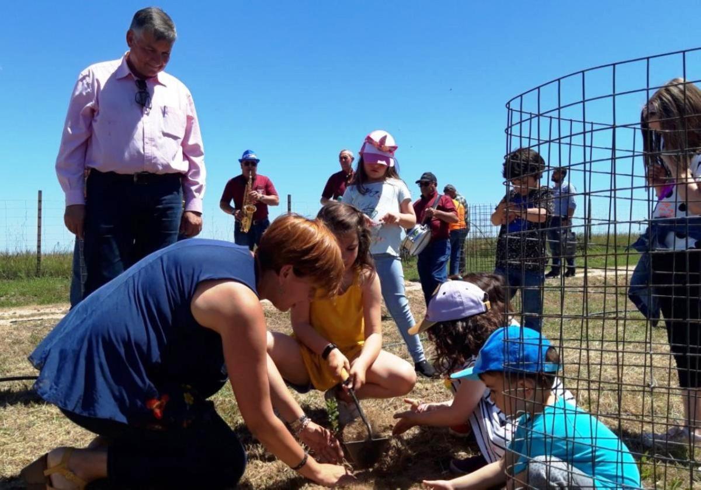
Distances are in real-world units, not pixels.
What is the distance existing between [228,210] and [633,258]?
4.71 metres

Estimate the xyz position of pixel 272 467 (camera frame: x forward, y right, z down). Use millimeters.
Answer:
(2238, -278, 794)

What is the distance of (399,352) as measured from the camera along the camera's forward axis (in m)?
4.29

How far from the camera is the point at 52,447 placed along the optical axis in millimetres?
2408

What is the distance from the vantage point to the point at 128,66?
2848 mm

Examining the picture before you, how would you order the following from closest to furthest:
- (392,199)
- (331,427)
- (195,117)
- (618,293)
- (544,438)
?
(544,438) < (618,293) < (331,427) < (195,117) < (392,199)

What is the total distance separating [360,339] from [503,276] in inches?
36.9

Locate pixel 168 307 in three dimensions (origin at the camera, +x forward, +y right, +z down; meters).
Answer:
(1.79, -0.52, 0.18)

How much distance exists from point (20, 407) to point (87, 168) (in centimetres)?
114

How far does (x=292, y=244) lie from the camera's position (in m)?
1.72

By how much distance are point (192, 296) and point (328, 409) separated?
1.01 metres

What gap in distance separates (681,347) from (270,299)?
5.56ft

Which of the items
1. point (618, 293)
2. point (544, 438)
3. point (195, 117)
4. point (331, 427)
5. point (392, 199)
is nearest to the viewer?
point (544, 438)

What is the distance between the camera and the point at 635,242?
244 cm

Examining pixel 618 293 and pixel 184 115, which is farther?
pixel 184 115

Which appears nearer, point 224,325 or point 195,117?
point 224,325

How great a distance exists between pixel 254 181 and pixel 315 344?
4469 millimetres

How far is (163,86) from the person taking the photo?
9.64 feet

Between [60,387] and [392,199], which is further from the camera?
[392,199]

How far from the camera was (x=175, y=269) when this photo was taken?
1.79 meters

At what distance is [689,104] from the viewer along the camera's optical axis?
1997 millimetres

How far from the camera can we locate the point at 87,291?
2840 millimetres

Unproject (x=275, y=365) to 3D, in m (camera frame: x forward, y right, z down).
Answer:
(2.49, -0.30, 0.48)
